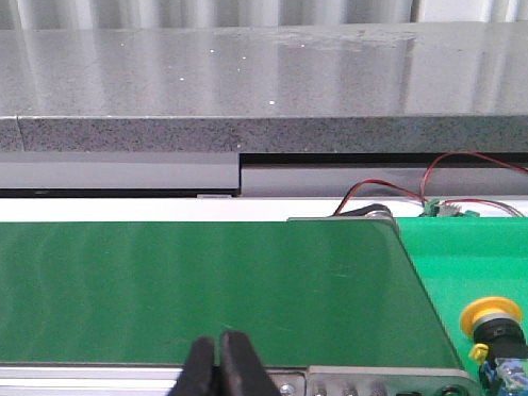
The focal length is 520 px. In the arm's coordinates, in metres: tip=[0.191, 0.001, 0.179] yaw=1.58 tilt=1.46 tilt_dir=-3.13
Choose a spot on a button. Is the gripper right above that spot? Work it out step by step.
Button: at (509, 359)
Where the gripper would land: below the picture
Gap right in the picture ~ 0.160 m
Gap up in the picture ~ 0.156 m
Picture right, in the arm's axes = (cos(yaw), sin(yaw)) = (cos(1.58), sin(1.58)) = (-0.009, 1.000)
Picture up, in the arm's axes = (-sin(yaw), cos(yaw)) = (-1.000, -0.009)
Move = gap right * picture right + gap up * picture up = 0.160 * (-0.009, 1.000) + 0.156 * (-1.000, -0.009) = (-0.157, 0.159) m
Goal = tip + move = (0.191, 0.001) + (-0.157, 0.159) = (0.034, 0.160) m
Length of the move = sqrt((-0.157)**2 + 0.159**2) = 0.223 m
Lined up (within 0.02 m)? 0.223 >= 0.02, so no
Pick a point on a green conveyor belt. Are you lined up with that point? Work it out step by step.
Green conveyor belt: at (147, 287)
Where the gripper would land: below the picture
Gap right in the picture ~ -0.052 m
Gap up in the picture ~ 0.179 m
Picture right, in the arm's axes = (cos(yaw), sin(yaw)) = (cos(1.58), sin(1.58)) = (-0.009, 1.000)
Picture up, in the arm's axes = (-sin(yaw), cos(yaw)) = (-1.000, -0.009)
Move = gap right * picture right + gap up * picture up = -0.052 * (-0.009, 1.000) + 0.179 * (-1.000, -0.009) = (-0.179, -0.054) m
Goal = tip + move = (0.191, 0.001) + (-0.179, -0.054) = (0.012, -0.053) m
Length of the move = sqrt((-0.179)**2 + (-0.054)**2) = 0.187 m
Lined up (within 0.02 m)? 0.187 >= 0.02, so no
